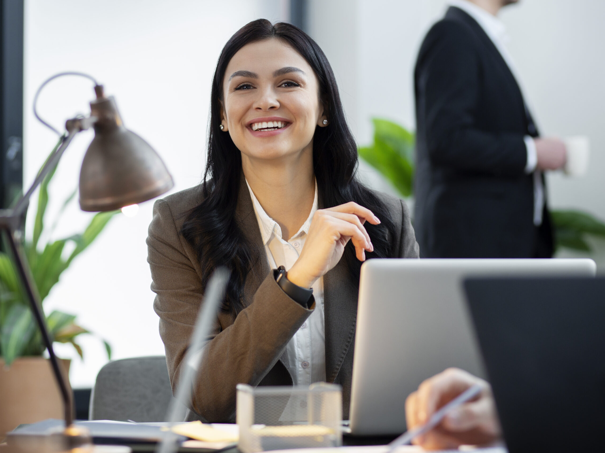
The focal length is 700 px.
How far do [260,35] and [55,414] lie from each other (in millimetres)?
1892

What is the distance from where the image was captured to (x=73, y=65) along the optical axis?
11.1ft

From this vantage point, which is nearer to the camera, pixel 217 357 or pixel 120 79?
pixel 217 357

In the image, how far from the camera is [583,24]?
332 cm

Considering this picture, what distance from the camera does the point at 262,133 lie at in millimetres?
1566

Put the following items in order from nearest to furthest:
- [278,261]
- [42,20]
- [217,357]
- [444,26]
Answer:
[217,357]
[278,261]
[444,26]
[42,20]

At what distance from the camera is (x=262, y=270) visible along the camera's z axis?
58.3 inches

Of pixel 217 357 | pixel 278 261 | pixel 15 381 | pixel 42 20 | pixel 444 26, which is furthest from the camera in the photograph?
pixel 42 20

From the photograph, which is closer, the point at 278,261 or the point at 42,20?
the point at 278,261

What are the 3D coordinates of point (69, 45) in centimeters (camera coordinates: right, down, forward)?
(-112, -87, 335)

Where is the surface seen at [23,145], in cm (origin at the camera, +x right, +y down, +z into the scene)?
(-128, -37, 322)

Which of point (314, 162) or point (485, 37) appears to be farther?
point (485, 37)

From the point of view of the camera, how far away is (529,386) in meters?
0.57

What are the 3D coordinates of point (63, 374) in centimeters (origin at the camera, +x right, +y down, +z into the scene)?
(-26, 16, 76)

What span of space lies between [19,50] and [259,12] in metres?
1.39

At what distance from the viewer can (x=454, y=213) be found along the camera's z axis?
2289 millimetres

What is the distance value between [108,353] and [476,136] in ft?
5.90

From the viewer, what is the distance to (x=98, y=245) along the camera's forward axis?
3.39 metres

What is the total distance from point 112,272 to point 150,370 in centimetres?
197

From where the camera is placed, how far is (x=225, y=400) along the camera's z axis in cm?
124

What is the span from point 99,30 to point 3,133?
0.70 metres

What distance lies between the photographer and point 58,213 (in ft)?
9.73

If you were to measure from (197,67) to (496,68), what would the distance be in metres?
1.91
